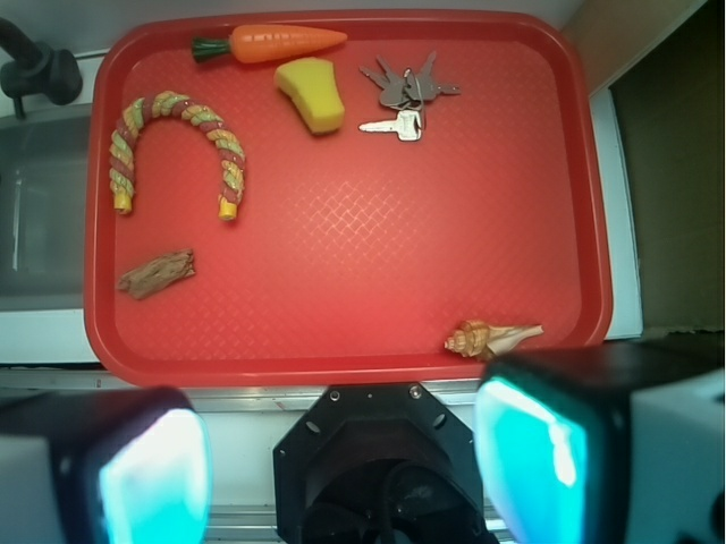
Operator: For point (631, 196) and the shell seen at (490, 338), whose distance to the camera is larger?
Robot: point (631, 196)
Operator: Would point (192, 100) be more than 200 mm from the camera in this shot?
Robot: Yes.
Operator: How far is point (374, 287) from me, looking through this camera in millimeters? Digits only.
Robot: 290
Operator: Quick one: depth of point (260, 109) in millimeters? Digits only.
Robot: 298
